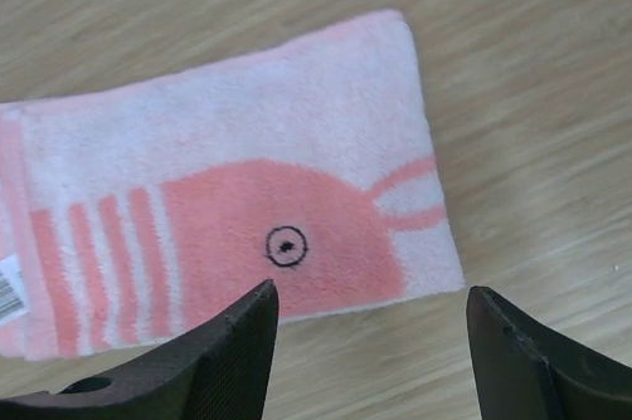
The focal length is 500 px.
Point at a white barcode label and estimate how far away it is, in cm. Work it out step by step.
Pixel: (4, 288)
Edge pixels: (6, 258), (6, 322)
Apparent size = 322 − 258 = 64 px
True size ≈ 3.4 cm
Depth = focal length × true size ÷ apparent size = 500 × 3.4 ÷ 64 = 26.6 cm
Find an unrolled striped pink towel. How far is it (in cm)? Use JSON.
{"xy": [141, 203], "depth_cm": 24.2}
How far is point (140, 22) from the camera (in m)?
0.26
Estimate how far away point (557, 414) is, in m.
0.08
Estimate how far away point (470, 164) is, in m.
0.24
